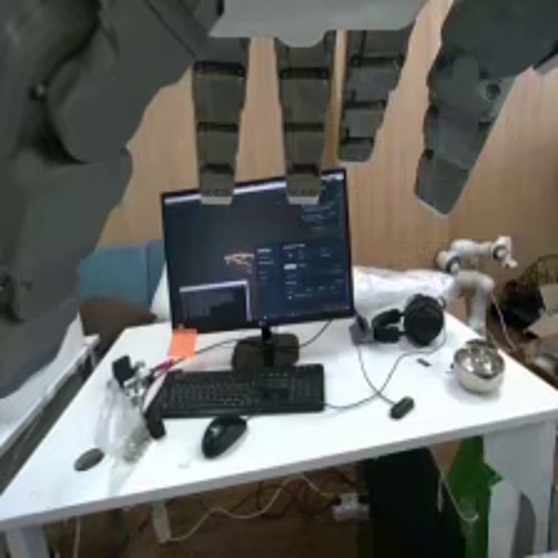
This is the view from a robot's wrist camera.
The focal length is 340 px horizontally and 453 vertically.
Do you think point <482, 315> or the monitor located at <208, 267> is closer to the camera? the monitor located at <208, 267>
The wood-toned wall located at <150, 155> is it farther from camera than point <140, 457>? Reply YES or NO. YES
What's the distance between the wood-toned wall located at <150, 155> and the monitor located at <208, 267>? 181 cm
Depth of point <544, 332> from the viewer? 222 cm
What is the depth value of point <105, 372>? 106 cm
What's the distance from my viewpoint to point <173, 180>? 256 cm
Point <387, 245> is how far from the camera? 271 cm
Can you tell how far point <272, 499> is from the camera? 157 cm
